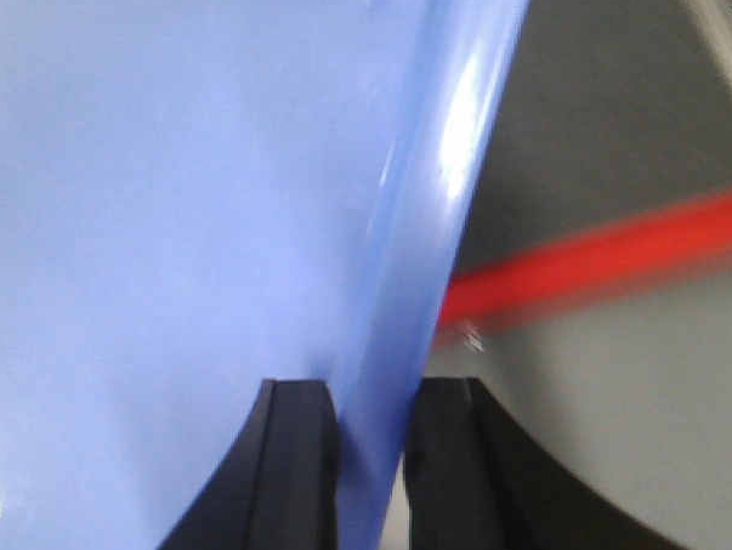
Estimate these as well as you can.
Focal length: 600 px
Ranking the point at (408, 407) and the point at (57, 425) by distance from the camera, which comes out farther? The point at (57, 425)
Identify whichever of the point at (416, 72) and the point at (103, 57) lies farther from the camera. The point at (103, 57)
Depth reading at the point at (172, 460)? ~17.9 cm
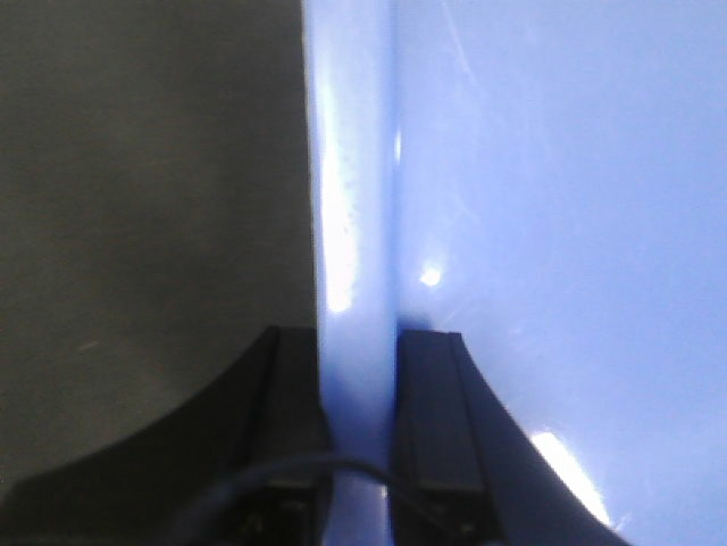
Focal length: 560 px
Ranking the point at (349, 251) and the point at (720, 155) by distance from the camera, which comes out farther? The point at (720, 155)
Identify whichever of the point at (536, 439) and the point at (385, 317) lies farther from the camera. The point at (536, 439)
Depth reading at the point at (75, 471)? ~6.3 cm
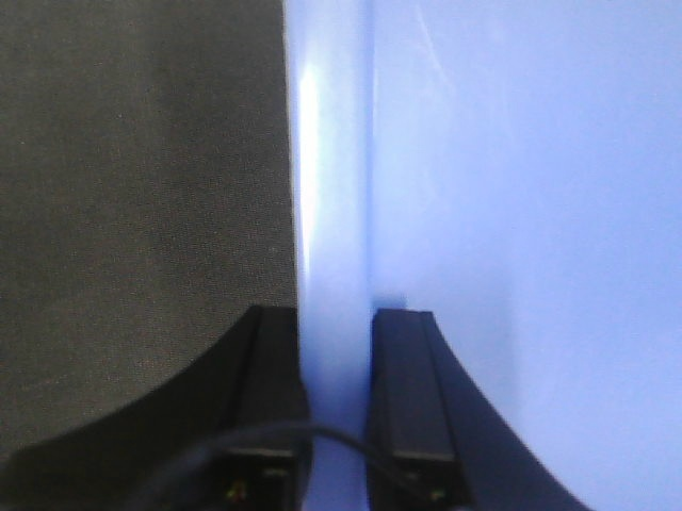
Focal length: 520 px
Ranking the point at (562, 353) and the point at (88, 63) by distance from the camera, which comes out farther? The point at (88, 63)
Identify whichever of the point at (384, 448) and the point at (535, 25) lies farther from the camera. The point at (535, 25)
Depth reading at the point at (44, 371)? ~31.5 cm
